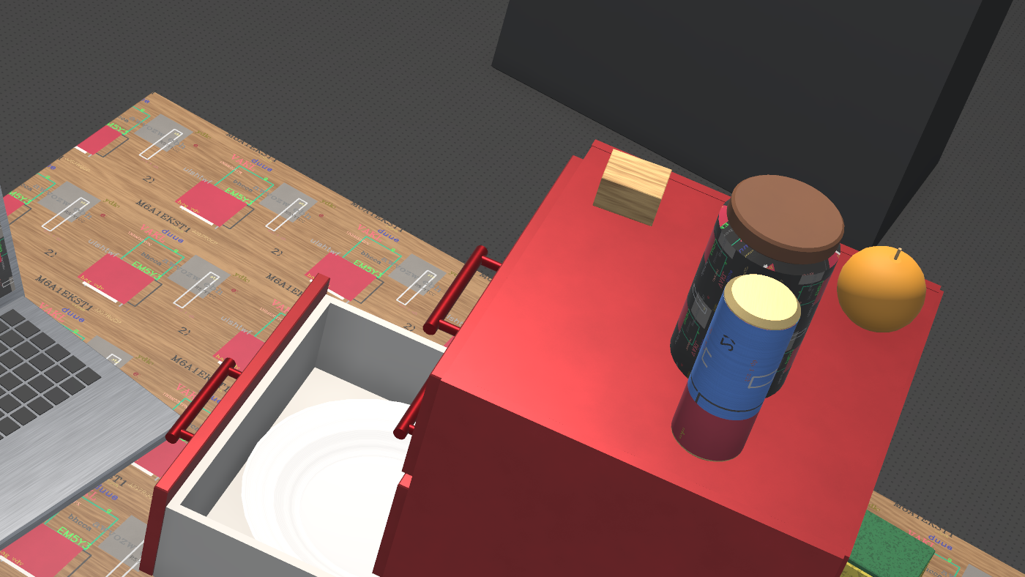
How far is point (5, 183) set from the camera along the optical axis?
3.079 meters

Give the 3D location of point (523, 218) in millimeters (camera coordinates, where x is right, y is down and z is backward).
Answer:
(17, -107, -3299)

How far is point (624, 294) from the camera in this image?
5.247ft

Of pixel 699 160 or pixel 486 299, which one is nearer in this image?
pixel 486 299

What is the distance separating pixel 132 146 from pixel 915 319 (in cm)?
86.5

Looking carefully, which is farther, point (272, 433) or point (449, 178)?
point (449, 178)

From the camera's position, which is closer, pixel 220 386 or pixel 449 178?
pixel 220 386

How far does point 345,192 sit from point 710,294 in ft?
5.908

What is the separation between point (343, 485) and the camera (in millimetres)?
1849

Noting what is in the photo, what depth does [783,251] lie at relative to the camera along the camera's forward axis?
1446mm

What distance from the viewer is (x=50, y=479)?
1.784m

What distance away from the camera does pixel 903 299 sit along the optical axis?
159.7 centimetres

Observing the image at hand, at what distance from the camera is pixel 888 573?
189.2 cm

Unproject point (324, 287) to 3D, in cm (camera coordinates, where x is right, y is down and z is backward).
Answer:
(-16.6, -0.1, -189.6)

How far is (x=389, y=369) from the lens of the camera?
1.926 meters

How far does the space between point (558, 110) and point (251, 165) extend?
4.630 feet

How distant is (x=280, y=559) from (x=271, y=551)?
10mm
